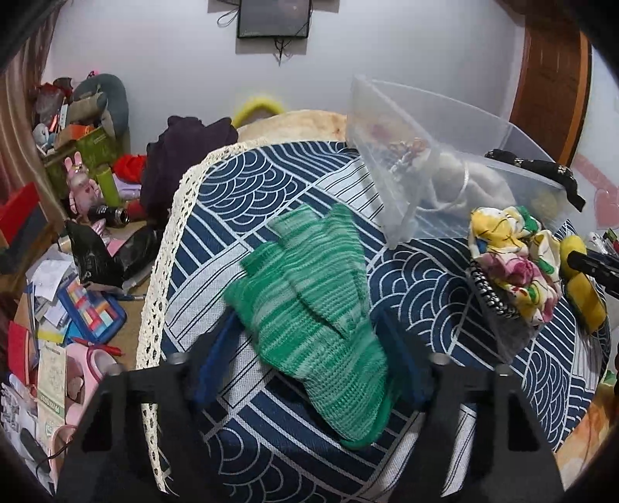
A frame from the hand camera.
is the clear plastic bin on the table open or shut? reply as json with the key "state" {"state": "open"}
Estimate the distance from the camera to the green knitted gloves at [310, 294]. about 94 mm
Is the spot at [109, 257] more in the foreground than the spot at [457, 200]? no
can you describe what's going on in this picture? a gripper is reaching over a table with a patterned cloth, where a knitted glove or pair of gloves lies between its fingers. a clear plastic bin and some bunched-up floral fabric are further back on the table. on the left there's a cluttered pile of stuff, including a pink bunny figure, papers and bags.
How far does the camera sit from the spot at [464, 85]? about 1232 mm
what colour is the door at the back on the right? brown
For the patterned tablecloth at [294, 182] and the spot at [447, 302], how much farther from the camera is the first? about 58 mm
